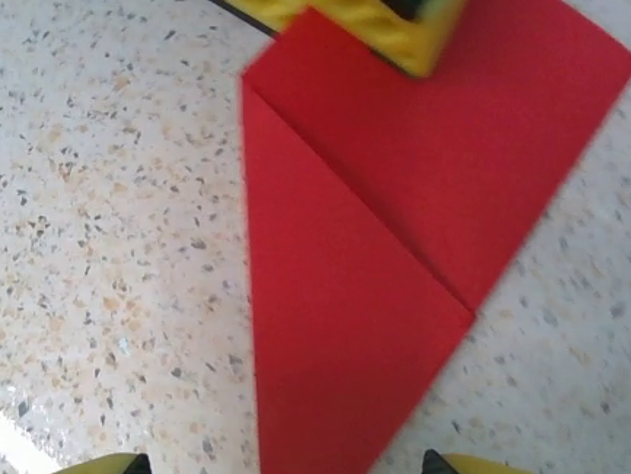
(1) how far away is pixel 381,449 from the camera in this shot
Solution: ~150 mm
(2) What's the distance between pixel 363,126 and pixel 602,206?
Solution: ~77 mm
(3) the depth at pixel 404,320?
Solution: ~156 mm
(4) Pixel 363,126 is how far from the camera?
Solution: ~158 mm
